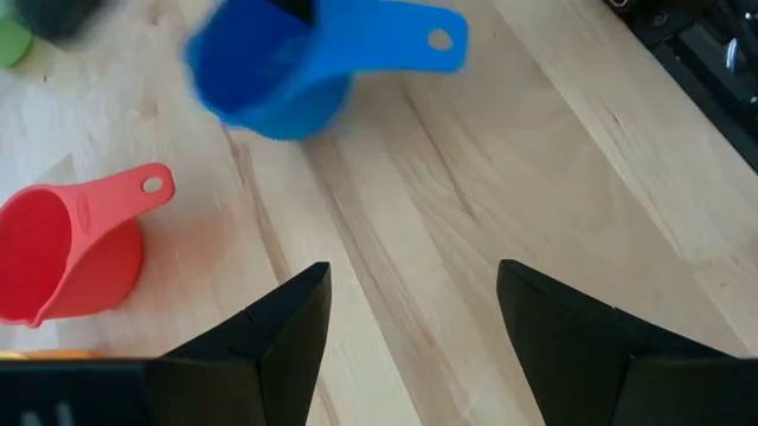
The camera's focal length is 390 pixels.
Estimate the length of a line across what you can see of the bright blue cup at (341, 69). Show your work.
Real size ≈ 12.2 cm
Edges: (191, 69), (456, 69)
Size in the image = 456 - 191 = 265 px
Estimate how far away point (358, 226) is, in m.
0.219
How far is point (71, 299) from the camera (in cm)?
22.5
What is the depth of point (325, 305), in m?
0.096
